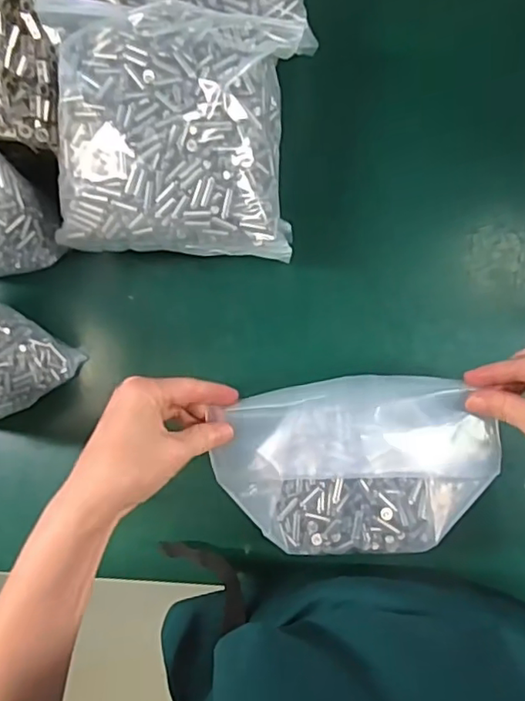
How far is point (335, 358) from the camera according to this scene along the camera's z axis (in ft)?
1.612

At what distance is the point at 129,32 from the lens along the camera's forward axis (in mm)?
421

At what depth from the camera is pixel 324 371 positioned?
1.610 feet

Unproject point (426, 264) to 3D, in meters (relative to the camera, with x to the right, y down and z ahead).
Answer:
(0.140, -0.072, 0.498)

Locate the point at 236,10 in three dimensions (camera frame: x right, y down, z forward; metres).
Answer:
(-0.018, -0.246, 0.442)

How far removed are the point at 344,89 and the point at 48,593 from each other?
0.480 meters

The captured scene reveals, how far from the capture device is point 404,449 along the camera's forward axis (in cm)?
38.8

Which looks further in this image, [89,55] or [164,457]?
[89,55]

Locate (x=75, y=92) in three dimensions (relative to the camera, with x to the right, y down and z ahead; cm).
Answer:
(-13.1, -18.0, 42.7)

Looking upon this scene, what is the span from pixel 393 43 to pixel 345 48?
43 mm

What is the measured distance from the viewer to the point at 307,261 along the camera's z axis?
0.509 meters

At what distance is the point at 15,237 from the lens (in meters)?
0.464

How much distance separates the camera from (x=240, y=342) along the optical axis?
50.8cm

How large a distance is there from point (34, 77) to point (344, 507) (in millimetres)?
376

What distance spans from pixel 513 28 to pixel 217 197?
12.54 inches

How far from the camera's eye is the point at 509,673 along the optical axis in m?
0.248

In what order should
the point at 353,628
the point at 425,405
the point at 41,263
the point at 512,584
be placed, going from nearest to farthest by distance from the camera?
the point at 353,628
the point at 425,405
the point at 512,584
the point at 41,263

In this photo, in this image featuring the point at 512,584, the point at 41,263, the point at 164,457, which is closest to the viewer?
the point at 164,457

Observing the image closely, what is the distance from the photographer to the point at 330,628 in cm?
29.7

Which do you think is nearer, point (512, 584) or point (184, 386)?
point (184, 386)

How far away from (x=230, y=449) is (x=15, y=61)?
0.313 meters

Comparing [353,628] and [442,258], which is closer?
[353,628]

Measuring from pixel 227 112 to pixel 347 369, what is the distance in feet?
0.716
